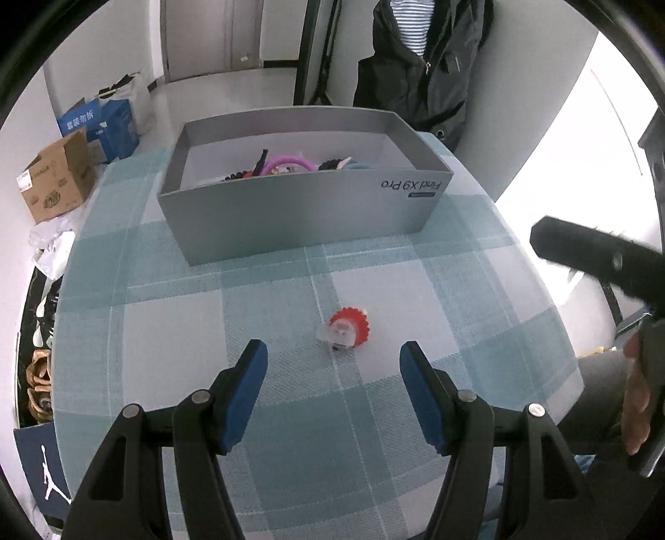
### I need to know: is the grey cardboard box at pixel x=299, y=216 over 28 cm from the camera? Return a boolean.
False

### How far from the camera would you say the point at x=280, y=498 is? Give it in cm.
9.6 cm

### What's the 3D distance the grey cardboard box at pixel x=299, y=216 to the point at x=257, y=283? Give it in cm.
5.0 cm

### Guess how far the point at x=514, y=207 is from the lens. Give it in cm.
34.5 cm

